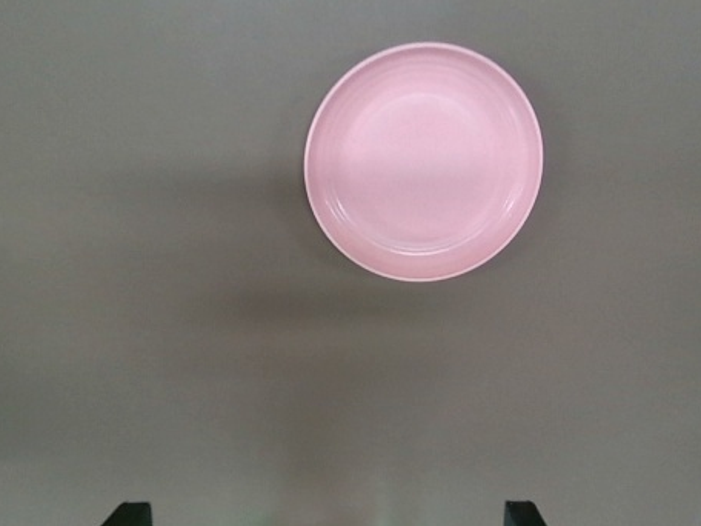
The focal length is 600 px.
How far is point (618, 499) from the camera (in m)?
0.673
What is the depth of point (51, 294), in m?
0.543
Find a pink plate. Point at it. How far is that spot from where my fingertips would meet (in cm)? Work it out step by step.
Where the fingertips would meet: at (330, 515), depth ~ 16.4 cm
Pink plate: at (425, 162), depth ~ 51.1 cm
Forward = object depth - fingertip depth = 51.1 - 16.4 = 34.7 cm
Right of the fingertips ~ 6.0 cm
Down from the fingertips ~ -17.1 cm
Total distance = sqrt(forward**2 + right**2 + down**2) = sqrt(34.7**2 + 6.0**2 + (-17.1)**2) = 39.1 cm
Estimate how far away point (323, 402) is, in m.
0.602
